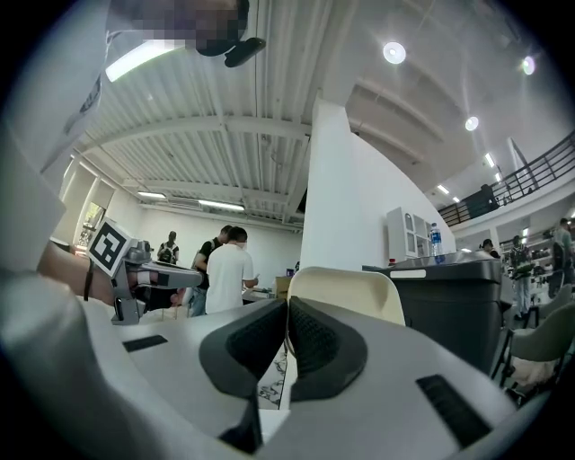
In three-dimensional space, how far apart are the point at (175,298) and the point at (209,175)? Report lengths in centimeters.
around 310.1 centimeters
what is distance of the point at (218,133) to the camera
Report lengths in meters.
around 1.570 meters
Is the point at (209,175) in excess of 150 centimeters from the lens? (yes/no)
yes
